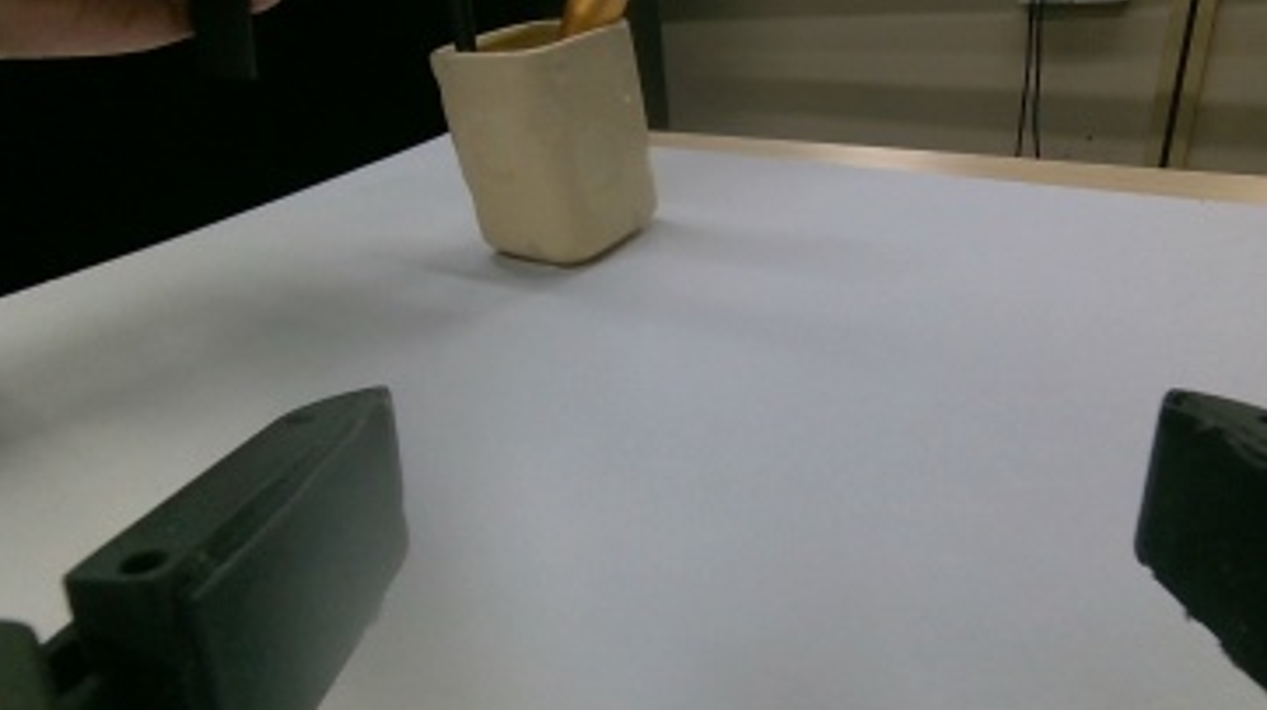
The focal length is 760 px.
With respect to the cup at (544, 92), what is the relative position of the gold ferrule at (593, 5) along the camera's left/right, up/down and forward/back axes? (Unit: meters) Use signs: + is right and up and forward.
0.019, 0.051, 0.022
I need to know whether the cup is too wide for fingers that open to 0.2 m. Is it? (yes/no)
No.
